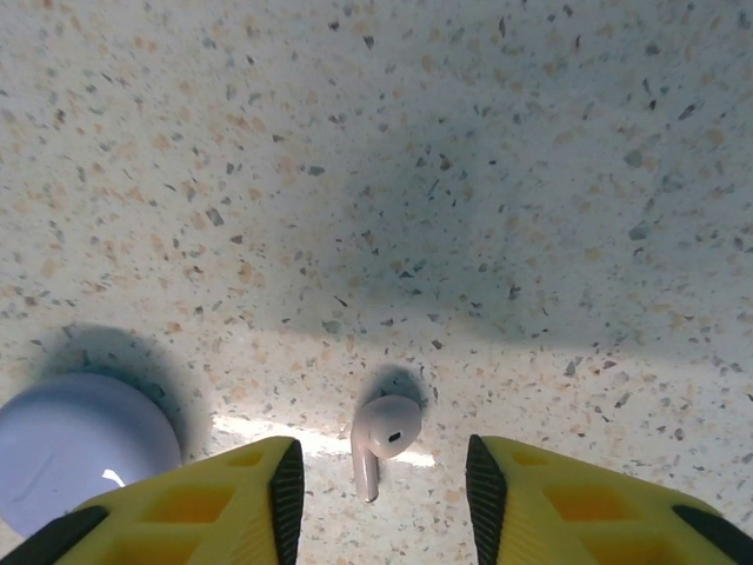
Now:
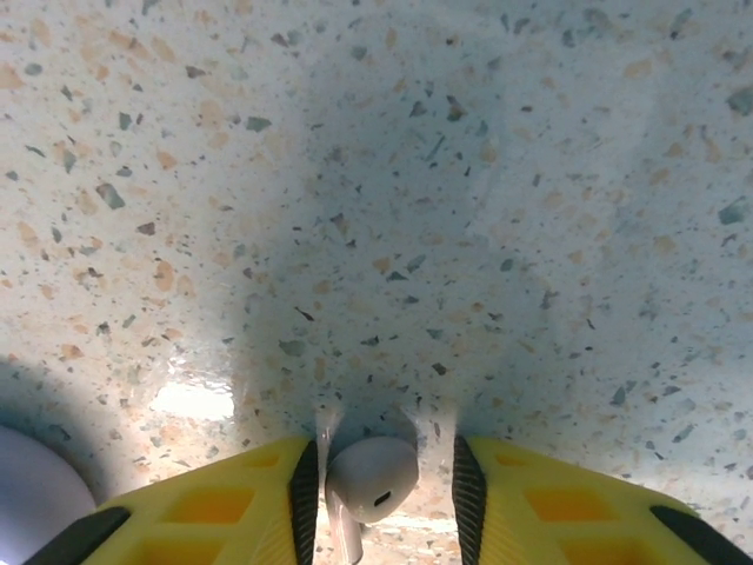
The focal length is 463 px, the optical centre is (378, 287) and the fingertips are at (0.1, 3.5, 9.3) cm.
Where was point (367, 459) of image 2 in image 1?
[382, 409]
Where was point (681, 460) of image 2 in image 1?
[623, 423]
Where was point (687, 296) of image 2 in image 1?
[613, 291]
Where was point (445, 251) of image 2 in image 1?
[440, 257]
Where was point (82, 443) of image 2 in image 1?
[173, 399]
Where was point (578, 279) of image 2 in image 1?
[533, 278]
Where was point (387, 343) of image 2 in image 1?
[399, 324]
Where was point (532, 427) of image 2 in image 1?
[507, 393]
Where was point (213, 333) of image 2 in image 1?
[275, 315]
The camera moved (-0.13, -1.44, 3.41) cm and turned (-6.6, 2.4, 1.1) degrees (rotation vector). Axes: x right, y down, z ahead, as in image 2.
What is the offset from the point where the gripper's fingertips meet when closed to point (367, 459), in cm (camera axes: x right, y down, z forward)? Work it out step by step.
Match in image 1: (382, 409)
Lens distortion: small
Without the rotation = (382, 409) rotated by (6.6, -2.4, -1.1) degrees = (364, 354)
Disparity in y = 354 − 459 = -105 px
Pixels from centre = 354 − 287 = 67 px
Depth = (focal length × move down − pixels from centre × move ahead) / disparity = (463 × (-1.44) − 67 × 3.41) / (-105) = (-666.72 − 228.47) / (-105) = -895.19 / (-105) = 8.5 cm
Right of the camera = (x − centre x) × depth / focal length = (367 − 378) × 8.5 / 463 = -0.2 cm
Down from the camera = (y − centre y) × depth / focal length = (459 − 287) × 8.5 / 463 = 3.2 cm
From the fingertips = (right, down, depth) − fingertips = (-0.2, 3.2, 8.5) − (0.1, 3.5, 9.3) = (-0.3, -0.3, -0.8) cm
Would the fingertips close on that exact spot? yes
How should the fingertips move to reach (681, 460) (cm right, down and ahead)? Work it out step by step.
Match in image 1: (623, 423)
Lens distortion: small
Without the rotation = (623, 423) rotated by (6.6, -2.4, -1.1) degrees = (595, 360)
Disparity in y = 360 − 460 = -100 px
Pixels from centre = 360 − 287 = 73 px
Depth = (focal length × move down − pixels from centre × move ahead) / disparity = (463 × (-1.44) − 73 × 3.41) / (-100) = (-666.72 − 248.93) / (-100) = -915.65 / (-100) = 9.2 cm
Right of the camera = (x − centre x) × depth / focal length = (681 − 378) × 9.2 / 463 = 6.0 cm
Down from the camera = (y − centre y) × depth / focal length = (460 − 287) × 9.2 / 463 = 3.4 cm
From the fingertips = (right, down, depth) − fingertips = (6.0, 3.4, 9.2) − (0.1, 3.5, 9.3) = (5.9, -0.1, -0.1) cm
Would the fingertips close on that exact spot? no
